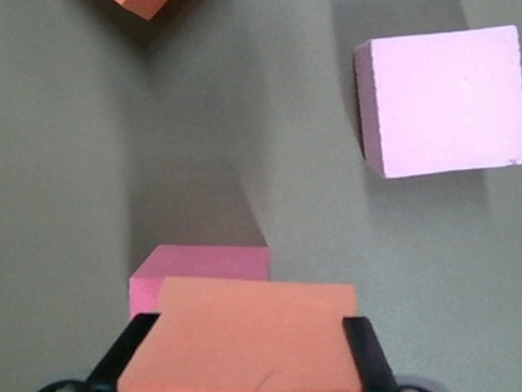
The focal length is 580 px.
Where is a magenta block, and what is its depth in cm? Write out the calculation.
Position in the image: (439, 94)
Edge pixels: (435, 34), (448, 170)
Size in pixels = sqrt((448 - 435)**2 + (170 - 34)**2) = 137 px
Real size ~ 5.8 cm
Depth = focal length * real size / size in pixels = 580 * 5.8 / 137 = 24.6 cm
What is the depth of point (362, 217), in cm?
30.8
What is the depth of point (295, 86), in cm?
30.1
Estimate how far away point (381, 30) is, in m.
0.30
